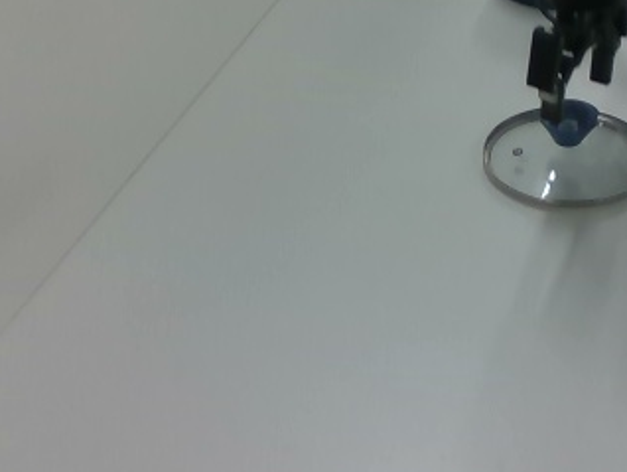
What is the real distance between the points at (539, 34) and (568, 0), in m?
0.040
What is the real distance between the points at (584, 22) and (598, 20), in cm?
2.7
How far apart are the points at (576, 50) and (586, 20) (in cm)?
2.9
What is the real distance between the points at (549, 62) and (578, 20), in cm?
4.9
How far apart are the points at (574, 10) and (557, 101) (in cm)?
9.1
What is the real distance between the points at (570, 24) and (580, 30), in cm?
1.7
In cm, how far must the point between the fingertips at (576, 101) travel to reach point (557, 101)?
5.6
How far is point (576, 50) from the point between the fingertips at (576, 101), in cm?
8.2
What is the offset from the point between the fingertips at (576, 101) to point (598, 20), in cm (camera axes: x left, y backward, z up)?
-1.0, 5.1, 7.2
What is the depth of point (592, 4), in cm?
107.8
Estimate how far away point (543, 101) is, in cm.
113.1
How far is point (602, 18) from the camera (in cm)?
112.3
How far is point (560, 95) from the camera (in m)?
1.122
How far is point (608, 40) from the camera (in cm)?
115.7
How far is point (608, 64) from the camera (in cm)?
118.5
